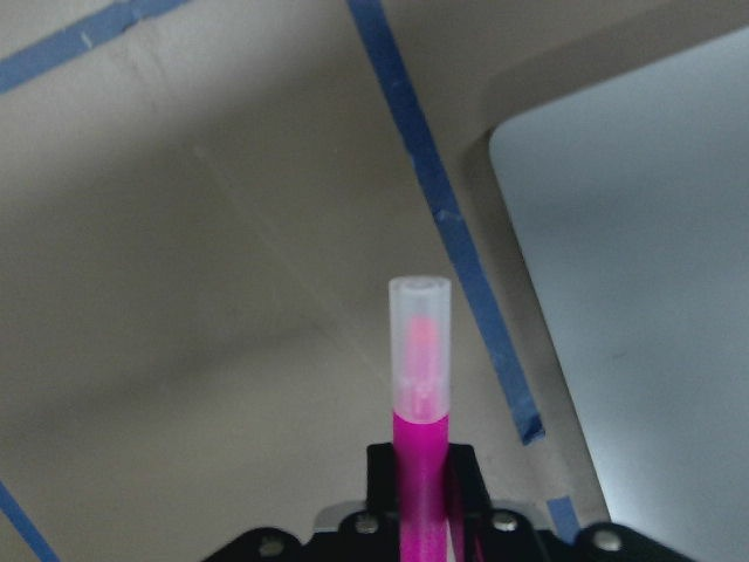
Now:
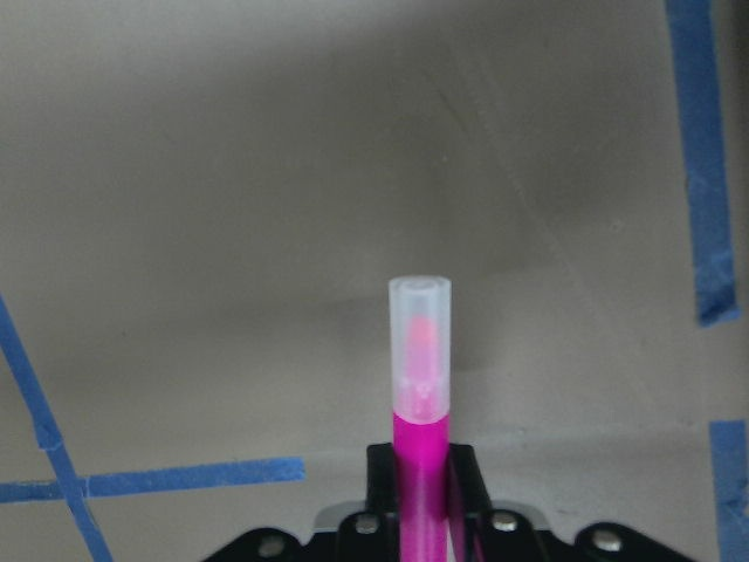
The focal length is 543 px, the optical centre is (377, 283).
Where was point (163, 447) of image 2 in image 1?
out of view
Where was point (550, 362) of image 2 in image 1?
hidden
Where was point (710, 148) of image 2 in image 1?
[501, 335]
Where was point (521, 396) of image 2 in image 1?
hidden
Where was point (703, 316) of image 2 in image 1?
[524, 437]
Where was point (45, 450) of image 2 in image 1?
out of view
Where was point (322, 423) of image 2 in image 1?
hidden
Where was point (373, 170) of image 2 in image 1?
[279, 376]
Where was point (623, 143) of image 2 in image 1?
hidden
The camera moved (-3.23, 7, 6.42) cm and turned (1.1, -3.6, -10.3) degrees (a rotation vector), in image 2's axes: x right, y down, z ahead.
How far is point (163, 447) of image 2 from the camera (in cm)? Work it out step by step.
In image 1: out of view, so can't triangulate
Depth: about 20.7 cm
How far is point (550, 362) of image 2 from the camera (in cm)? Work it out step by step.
In image 1: hidden, so can't triangulate
Depth: about 16.9 cm
